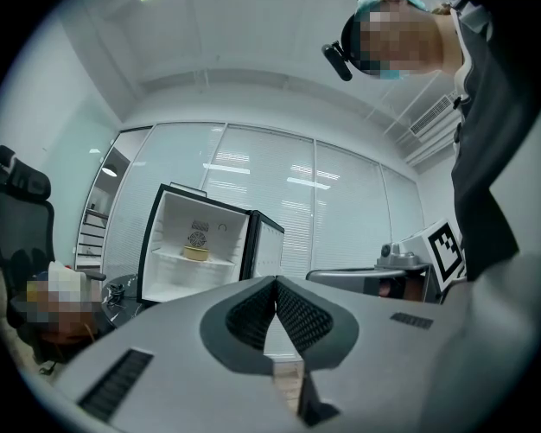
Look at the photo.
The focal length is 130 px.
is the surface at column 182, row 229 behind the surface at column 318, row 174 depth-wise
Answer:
No.
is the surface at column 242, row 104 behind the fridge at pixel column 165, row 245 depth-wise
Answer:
Yes.
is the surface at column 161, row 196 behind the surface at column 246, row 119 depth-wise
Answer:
No.
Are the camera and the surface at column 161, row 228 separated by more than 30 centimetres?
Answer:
Yes.
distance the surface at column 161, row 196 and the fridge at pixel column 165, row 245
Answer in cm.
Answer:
28.6 centimetres.
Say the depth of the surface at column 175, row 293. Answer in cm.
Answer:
46.8 centimetres.
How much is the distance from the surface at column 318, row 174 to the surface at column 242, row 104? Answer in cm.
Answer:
140.3 centimetres.
